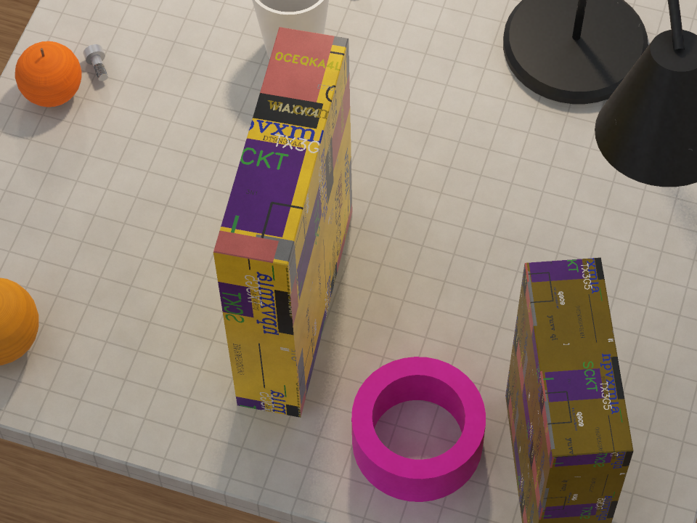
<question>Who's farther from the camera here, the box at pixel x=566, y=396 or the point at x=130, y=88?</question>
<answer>the point at x=130, y=88</answer>
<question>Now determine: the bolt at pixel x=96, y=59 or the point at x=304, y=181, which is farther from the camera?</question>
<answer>the bolt at pixel x=96, y=59</answer>
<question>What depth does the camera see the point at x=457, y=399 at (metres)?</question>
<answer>approximately 1.46m</answer>
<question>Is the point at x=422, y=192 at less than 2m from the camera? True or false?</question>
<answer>true</answer>
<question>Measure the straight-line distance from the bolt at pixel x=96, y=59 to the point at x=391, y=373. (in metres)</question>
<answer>approximately 0.44m</answer>
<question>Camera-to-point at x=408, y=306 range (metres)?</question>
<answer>approximately 1.55m</answer>
